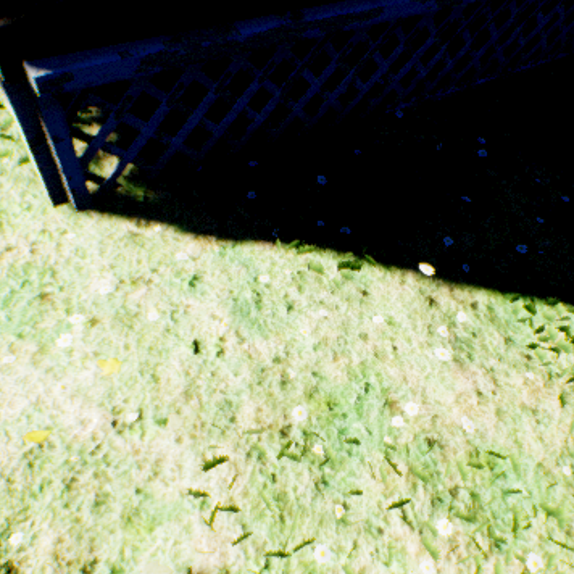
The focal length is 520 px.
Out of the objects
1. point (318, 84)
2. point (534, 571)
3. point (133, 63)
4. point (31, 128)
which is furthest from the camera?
point (318, 84)

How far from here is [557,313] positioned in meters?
3.21

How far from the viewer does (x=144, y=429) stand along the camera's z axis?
2.46 metres

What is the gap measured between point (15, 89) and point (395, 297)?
2.18 metres

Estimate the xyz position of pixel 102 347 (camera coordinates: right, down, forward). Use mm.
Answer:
(-914, 326, 2725)

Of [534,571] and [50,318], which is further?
[50,318]

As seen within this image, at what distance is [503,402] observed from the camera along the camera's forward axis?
107 inches

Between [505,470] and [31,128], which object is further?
[31,128]

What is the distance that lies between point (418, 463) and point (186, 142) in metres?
2.65

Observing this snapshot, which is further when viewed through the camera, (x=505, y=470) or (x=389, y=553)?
(x=505, y=470)

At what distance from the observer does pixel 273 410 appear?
2557mm

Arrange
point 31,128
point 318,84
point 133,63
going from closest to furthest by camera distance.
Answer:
point 133,63, point 31,128, point 318,84

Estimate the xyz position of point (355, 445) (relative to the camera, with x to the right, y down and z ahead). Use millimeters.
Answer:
(347, 797, 2466)

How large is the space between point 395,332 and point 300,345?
1.86ft

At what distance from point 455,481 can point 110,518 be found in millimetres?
1606

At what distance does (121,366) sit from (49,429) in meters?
0.42

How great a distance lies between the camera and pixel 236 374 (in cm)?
267

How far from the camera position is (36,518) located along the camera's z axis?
7.22ft

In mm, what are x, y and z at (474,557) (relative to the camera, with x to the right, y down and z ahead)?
(881, 1268, 2187)

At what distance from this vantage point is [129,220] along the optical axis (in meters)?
3.36

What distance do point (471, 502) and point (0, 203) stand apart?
10.3ft

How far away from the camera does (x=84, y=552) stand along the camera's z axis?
2129 millimetres

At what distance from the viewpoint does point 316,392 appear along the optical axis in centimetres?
262
